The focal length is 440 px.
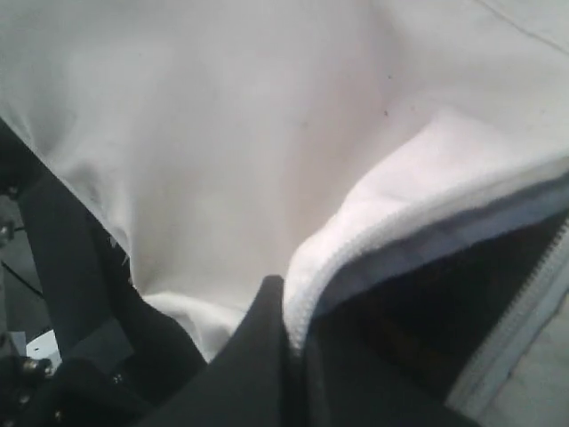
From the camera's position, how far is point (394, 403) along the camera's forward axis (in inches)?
2.49

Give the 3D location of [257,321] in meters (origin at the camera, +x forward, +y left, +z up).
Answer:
(0.092, 0.005, -0.027)

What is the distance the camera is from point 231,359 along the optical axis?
79 millimetres

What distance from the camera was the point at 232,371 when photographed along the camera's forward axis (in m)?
0.075

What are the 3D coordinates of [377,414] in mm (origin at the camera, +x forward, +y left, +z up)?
(60, -13, -30)

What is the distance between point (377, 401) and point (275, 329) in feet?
0.096

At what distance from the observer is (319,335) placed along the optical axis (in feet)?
0.282

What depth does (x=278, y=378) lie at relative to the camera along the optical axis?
0.073 meters

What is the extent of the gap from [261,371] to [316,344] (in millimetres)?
13

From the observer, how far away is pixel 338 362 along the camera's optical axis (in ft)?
0.250

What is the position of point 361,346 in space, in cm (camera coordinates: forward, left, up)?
(8.2, -1.5, -2.8)

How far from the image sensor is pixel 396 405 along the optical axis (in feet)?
0.205

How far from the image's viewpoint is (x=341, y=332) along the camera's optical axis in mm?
87

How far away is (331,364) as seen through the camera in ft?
0.248
